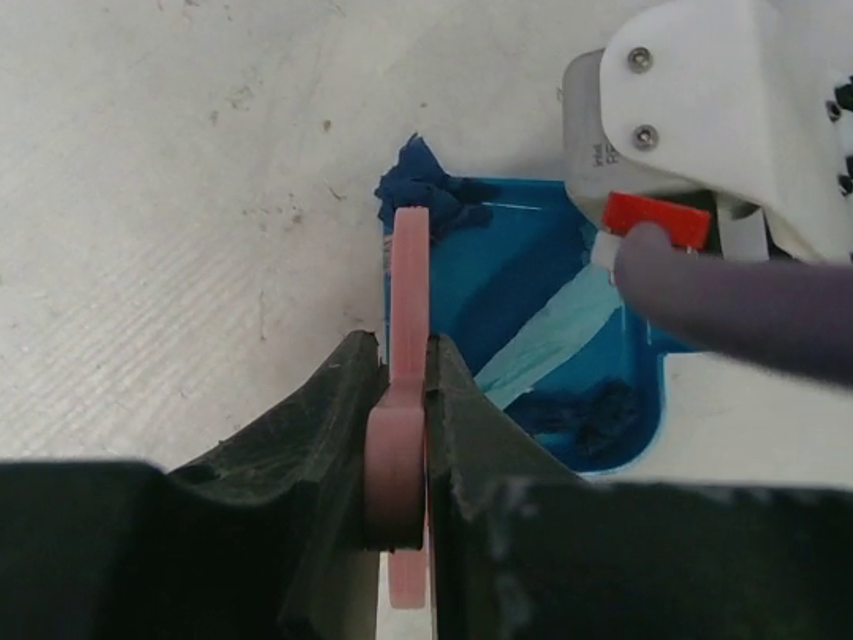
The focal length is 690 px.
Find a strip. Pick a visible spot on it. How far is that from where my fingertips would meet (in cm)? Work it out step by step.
Where the fingertips would meet: at (403, 346), depth ≈ 14.9 cm
Strip: at (545, 339), depth ≈ 28.8 cm
Forward = object depth − fingertip depth = 28.8 − 14.9 = 13.9 cm
Right of the fingertips ≈ 5.5 cm
Down from the fingertips ≈ 1.3 cm
Straight-line distance = √(forward² + right² + down²) = √(13.9² + 5.5² + 1.3²) = 15.0 cm
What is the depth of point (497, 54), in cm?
30.5
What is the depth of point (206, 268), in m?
0.27
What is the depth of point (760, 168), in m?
0.14
